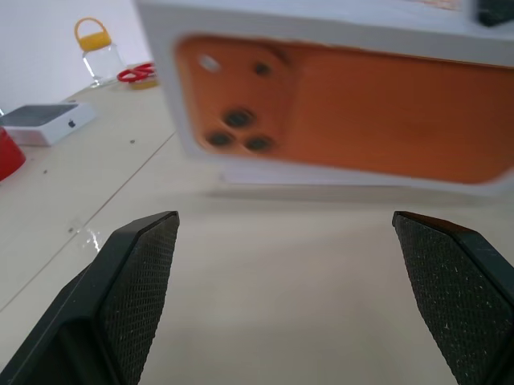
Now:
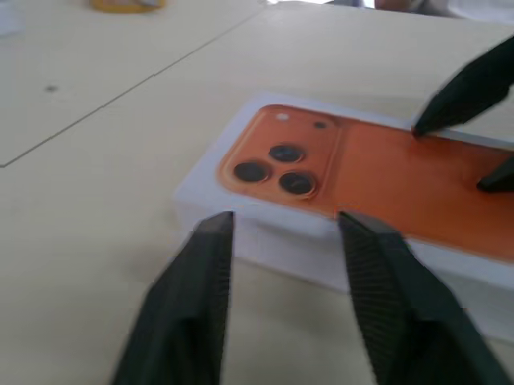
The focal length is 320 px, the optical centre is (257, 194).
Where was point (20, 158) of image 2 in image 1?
[132, 173]
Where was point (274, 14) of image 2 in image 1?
hidden
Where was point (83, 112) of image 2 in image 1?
[156, 144]
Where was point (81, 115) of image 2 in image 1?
[155, 146]
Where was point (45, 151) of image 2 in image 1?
[144, 167]
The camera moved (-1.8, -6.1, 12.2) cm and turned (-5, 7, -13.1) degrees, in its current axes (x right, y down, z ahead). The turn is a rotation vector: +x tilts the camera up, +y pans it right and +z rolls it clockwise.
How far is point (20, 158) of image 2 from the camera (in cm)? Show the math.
Same point in image 1: (132, 173)
Lens distortion: small
Without the rotation = (132, 173) rotated by (5, -7, 13.1) degrees = (95, 108)
Disparity in x = 95 - 20 = 75 px
Pixels from centre = 95 - 257 = -162 px
Depth = (focal length · move right - pixels from centre · move ahead) / disparity = (320 · (-1.8) - (-162) · 12.2) / 75 = (-576 - (-1976.4)) / 75 = 1400.4 / 75 = 18.7 cm
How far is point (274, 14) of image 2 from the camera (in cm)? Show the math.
Same point in image 1: hidden, so can't triangulate
Depth by eye ≈ 46.1 cm
